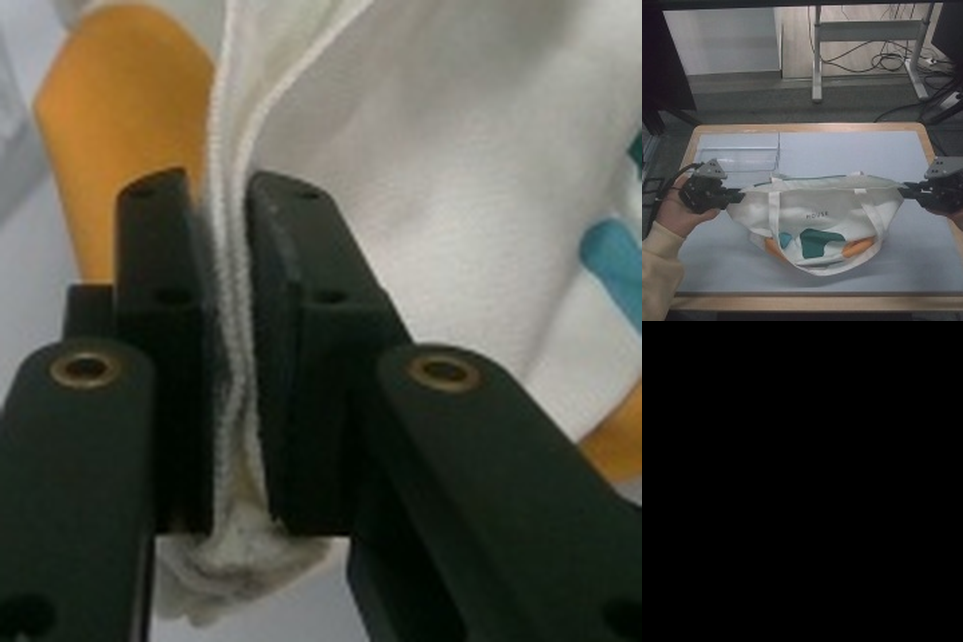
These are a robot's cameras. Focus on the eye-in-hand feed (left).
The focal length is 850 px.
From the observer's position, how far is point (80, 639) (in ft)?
0.165

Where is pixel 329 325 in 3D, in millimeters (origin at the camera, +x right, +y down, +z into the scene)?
(0, 0, 86)

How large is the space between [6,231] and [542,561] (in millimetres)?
234

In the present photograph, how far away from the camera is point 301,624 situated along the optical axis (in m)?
0.235

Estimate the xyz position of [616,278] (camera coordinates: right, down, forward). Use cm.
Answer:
(7.4, -1.2, 23.6)

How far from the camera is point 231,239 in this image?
111mm

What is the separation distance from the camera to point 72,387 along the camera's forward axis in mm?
73

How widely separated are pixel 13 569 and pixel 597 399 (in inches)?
7.19

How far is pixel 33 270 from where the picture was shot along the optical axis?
0.257 m

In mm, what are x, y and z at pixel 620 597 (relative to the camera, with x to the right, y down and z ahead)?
(19, 18, 60)

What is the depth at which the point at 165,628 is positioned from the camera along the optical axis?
0.747ft

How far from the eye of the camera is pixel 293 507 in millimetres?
91

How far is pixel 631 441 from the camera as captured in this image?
227 millimetres

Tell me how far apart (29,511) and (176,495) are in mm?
31

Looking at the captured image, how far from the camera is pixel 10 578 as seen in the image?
5.3 cm
